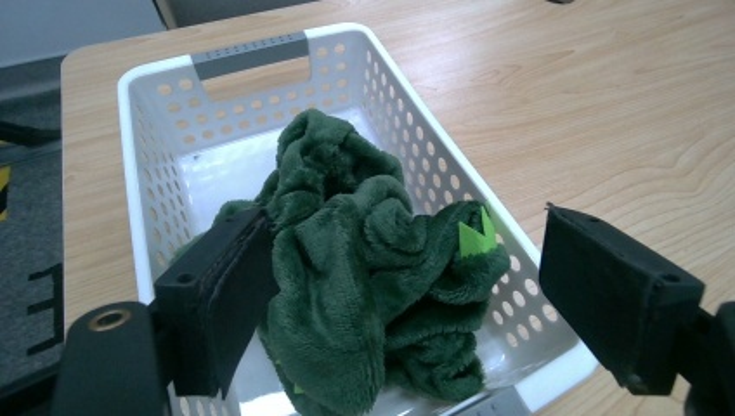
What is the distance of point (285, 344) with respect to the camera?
0.487ft

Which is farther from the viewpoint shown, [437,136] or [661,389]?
[437,136]

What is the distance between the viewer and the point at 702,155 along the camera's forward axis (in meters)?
0.320

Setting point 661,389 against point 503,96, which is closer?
point 661,389

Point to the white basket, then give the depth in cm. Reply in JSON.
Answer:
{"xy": [252, 59], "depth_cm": 26.0}

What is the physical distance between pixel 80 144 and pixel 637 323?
37.1cm

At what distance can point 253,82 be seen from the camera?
34.6 cm

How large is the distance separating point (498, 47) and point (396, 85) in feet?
0.676

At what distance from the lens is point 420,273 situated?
0.560 feet

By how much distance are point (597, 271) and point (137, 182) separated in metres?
0.201

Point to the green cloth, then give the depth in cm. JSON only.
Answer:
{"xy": [364, 267], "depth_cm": 16.2}

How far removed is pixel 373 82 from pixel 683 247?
0.256m

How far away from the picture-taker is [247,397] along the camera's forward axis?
20.6 centimetres

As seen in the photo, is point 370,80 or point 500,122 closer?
point 370,80

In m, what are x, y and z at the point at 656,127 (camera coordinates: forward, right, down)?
(0.336, 0.260, -0.073)

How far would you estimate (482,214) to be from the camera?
6.89 inches

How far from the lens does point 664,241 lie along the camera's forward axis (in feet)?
0.890

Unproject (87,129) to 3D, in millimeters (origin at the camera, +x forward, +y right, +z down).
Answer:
(309, -232, -66)

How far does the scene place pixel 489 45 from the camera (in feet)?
1.293
